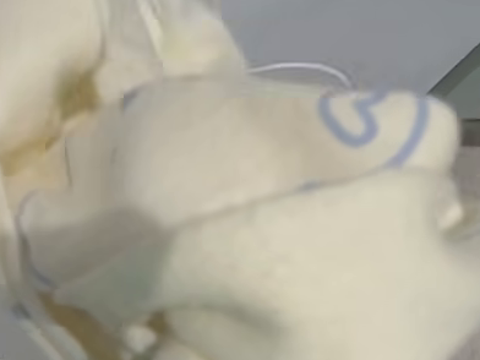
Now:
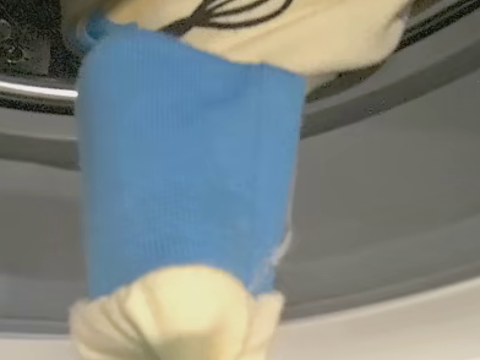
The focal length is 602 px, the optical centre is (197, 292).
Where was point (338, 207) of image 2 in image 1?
out of view
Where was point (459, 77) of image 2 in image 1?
out of view
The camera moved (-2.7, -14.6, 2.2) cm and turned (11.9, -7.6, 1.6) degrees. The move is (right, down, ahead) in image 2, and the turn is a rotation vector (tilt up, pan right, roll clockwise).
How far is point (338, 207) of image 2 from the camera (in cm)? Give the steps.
In image 1: out of view, so can't triangulate
Depth ≈ 15.6 cm
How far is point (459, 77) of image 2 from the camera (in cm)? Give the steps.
In image 1: out of view, so can't triangulate
Depth ≈ 14.8 cm
